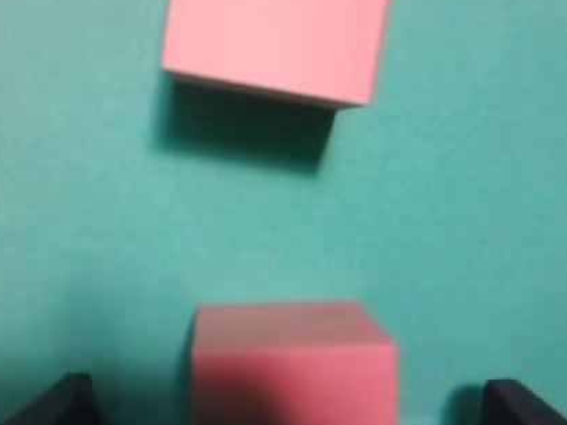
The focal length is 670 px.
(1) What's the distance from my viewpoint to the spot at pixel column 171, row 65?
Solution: Depth: 9.4 cm.
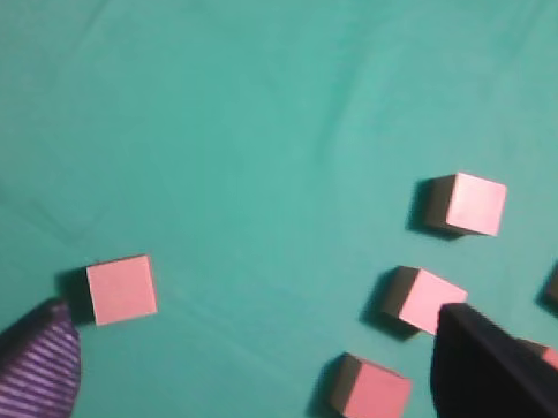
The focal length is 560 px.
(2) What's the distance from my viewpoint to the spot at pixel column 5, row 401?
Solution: Depth: 8.8 cm.
